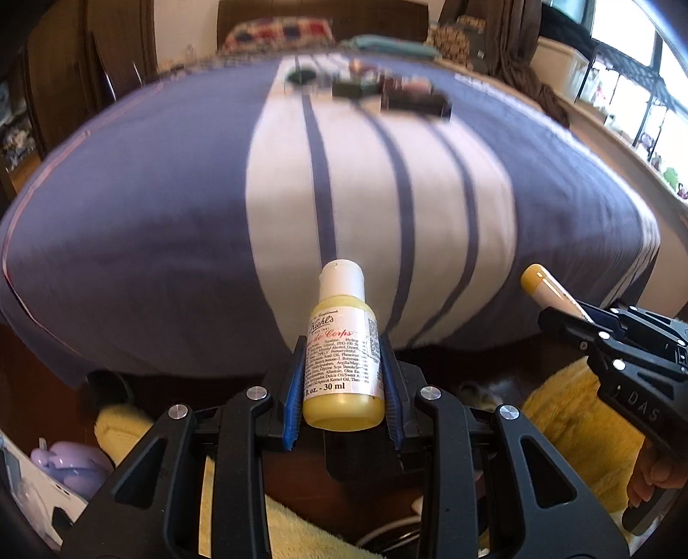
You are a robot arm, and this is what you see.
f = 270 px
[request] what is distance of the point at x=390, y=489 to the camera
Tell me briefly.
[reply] Approximately 396 mm.
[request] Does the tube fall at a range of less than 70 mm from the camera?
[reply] no
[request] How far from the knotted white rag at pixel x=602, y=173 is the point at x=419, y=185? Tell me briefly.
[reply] I don't see a knotted white rag.
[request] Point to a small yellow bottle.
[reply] x=342, y=344
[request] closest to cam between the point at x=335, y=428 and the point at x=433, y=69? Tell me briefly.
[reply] Going with the point at x=335, y=428.
